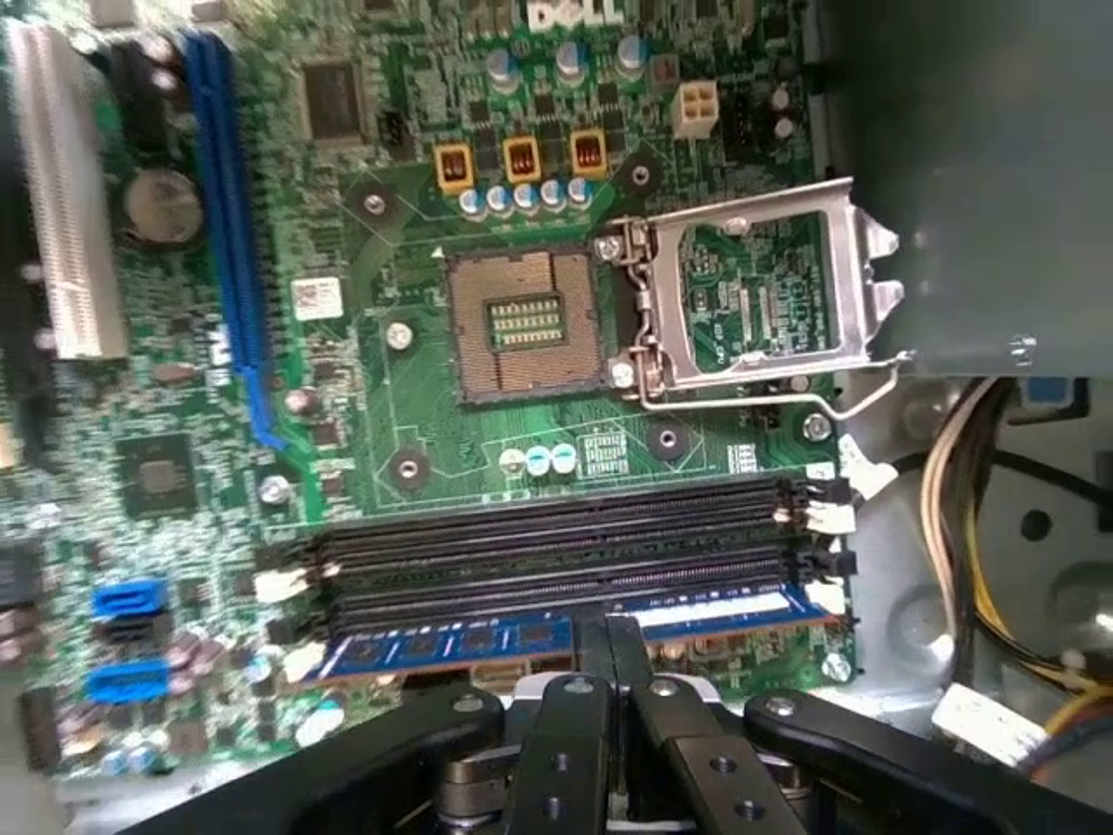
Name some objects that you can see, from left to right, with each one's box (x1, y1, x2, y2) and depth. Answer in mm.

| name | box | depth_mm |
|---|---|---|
| green computer motherboard | [0, 0, 854, 776] | 196 |
| blue RAM module | [85, 659, 170, 705] | 198 |
| blue RAM module | [92, 579, 167, 618] | 194 |
| blue RAM module | [184, 31, 285, 449] | 179 |
| blue RAM module | [308, 584, 831, 680] | 183 |
| silver metal CPU bracket | [616, 177, 908, 419] | 173 |

